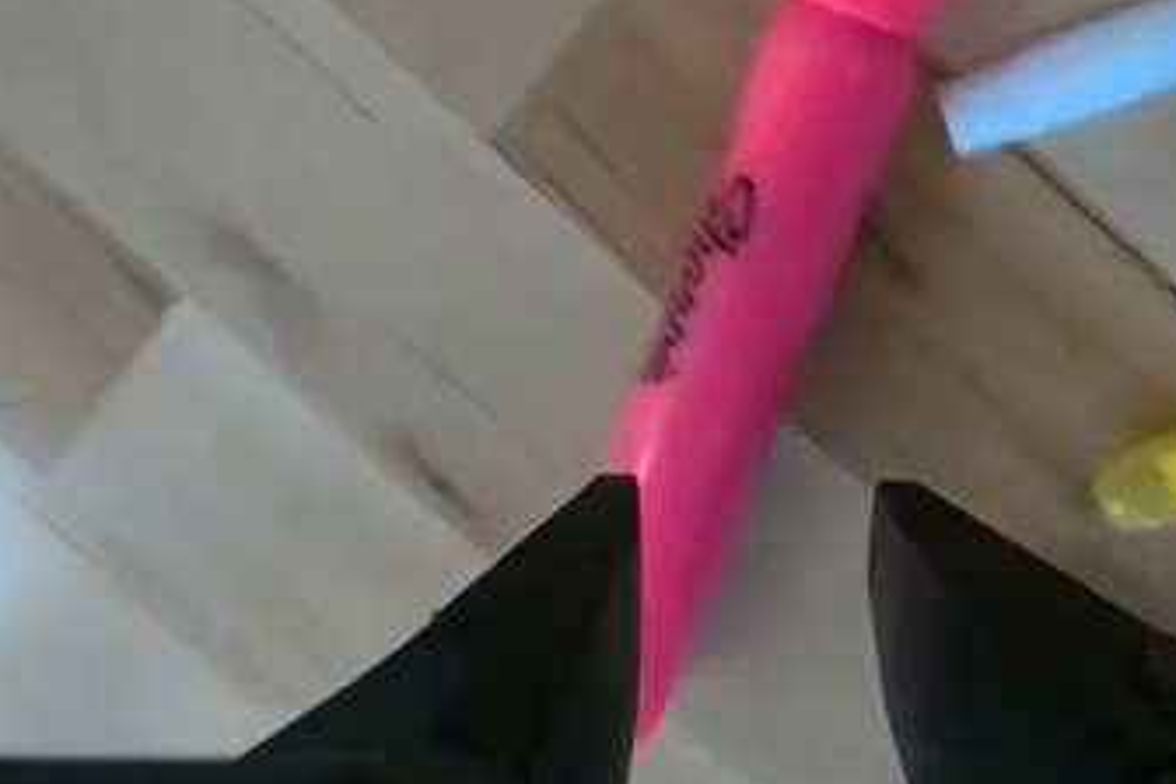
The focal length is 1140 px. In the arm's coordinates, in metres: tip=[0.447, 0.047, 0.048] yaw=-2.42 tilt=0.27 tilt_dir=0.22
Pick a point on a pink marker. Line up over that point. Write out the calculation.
Pink marker: at (771, 229)
Spot straight below the gripper: (820, 438)
Gap right in the image ~ -0.004 m
Gap up in the image ~ 0.029 m
Image right, in the arm's axes = (cos(yaw), sin(yaw)) = (cos(-2.42), sin(-2.42)) = (-0.751, -0.661)
Image up, in the arm's axes = (-sin(yaw), cos(yaw)) = (0.661, -0.751)
Move = gap right * image right + gap up * image up = -0.004 * (-0.751, -0.661) + 0.029 * (0.661, -0.751) = (0.022, -0.019) m
Target = tip + move = (0.447, 0.047) + (0.022, -0.019) = (0.469, 0.028) m
Distance to move = sqrt(0.022**2 + (-0.019)**2) = 0.029 m
Lined up before the move (within 0.02 m)? 0.029 >= 0.02, so no
